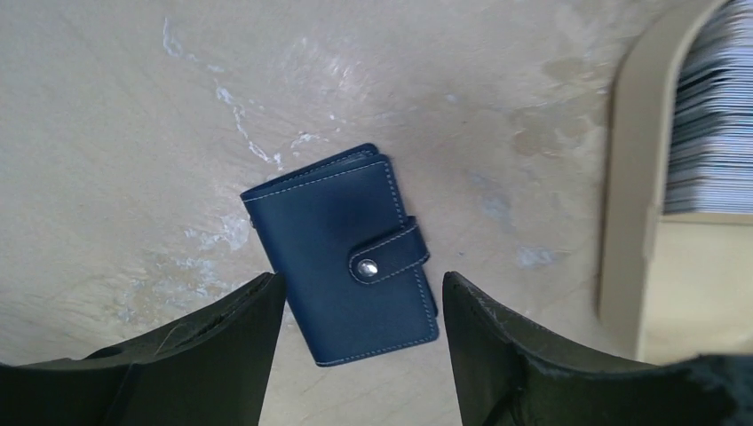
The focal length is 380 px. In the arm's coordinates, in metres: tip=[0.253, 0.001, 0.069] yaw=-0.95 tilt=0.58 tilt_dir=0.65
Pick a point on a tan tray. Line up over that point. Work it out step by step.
Tan tray: pixel (676, 297)
Where the gripper would land: (367, 245)
Offset right in the picture ≈ 0.169 m
Offset up in the picture ≈ -0.032 m
Picture right, in the arm's axes = (cos(yaw), sin(yaw)) = (cos(-0.95), sin(-0.95)) = (0.582, -0.813)
Picture up, in the arm's axes = (-sin(yaw), cos(yaw)) = (0.813, 0.582)
Move = offset right × picture right + offset up × picture up = 0.169 × (0.582, -0.813) + (-0.032) × (0.813, 0.582) = (0.072, -0.156) m
Target = tip + move = (0.253, 0.001) + (0.072, -0.156) = (0.325, -0.155) m
Distance to move = √(0.072² + (-0.156)²) = 0.172 m
Already lined up (within 0.02 m)? 0.172 ≥ 0.02, so no
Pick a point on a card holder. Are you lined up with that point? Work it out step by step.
Card holder: pixel (338, 232)
Where the gripper would land: (367, 245)
Offset right in the picture ≈ -0.015 m
Offset up in the picture ≈ 0.005 m
Picture right, in the arm's axes = (cos(yaw), sin(yaw)) = (cos(-0.95), sin(-0.95)) = (0.582, -0.813)
Picture up, in the arm's axes = (-sin(yaw), cos(yaw)) = (0.813, 0.582)
Move = offset right × picture right + offset up × picture up = -0.015 × (0.582, -0.813) + 0.005 × (0.813, 0.582) = (-0.005, 0.015) m
Target = tip + move = (0.253, 0.001) + (-0.005, 0.015) = (0.248, 0.016) m
Distance to move = √((-0.005)² + 0.015²) = 0.016 m
Lined up (within 0.02 m)? 0.016 < 0.02, so yes
